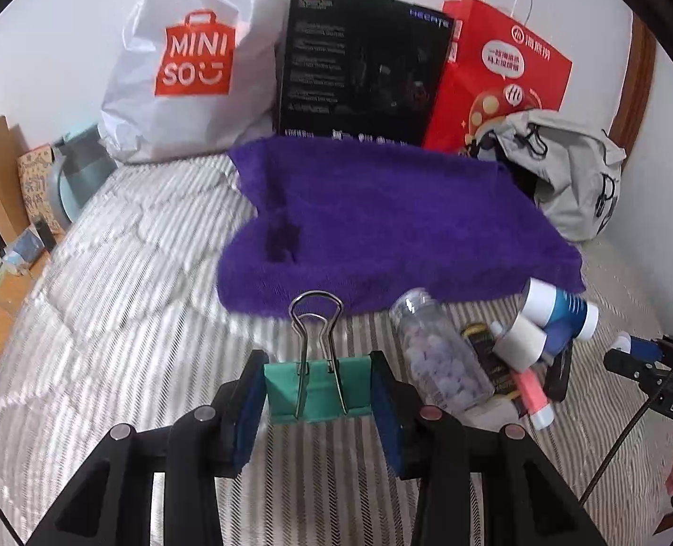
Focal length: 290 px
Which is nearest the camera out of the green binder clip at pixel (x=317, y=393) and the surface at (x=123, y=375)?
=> the green binder clip at pixel (x=317, y=393)
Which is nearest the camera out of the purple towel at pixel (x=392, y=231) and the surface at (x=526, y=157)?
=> the purple towel at pixel (x=392, y=231)
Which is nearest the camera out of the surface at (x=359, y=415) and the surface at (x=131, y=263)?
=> the surface at (x=359, y=415)
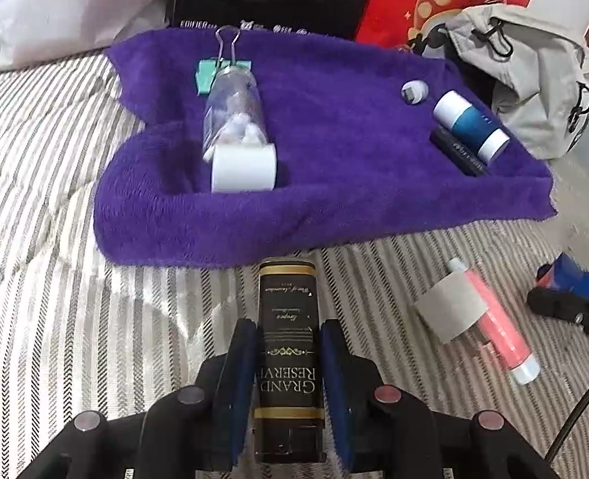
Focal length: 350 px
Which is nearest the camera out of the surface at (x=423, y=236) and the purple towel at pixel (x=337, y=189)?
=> the purple towel at pixel (x=337, y=189)
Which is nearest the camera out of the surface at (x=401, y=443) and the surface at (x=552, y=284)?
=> the surface at (x=401, y=443)
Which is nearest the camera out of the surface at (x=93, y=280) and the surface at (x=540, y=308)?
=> the surface at (x=93, y=280)
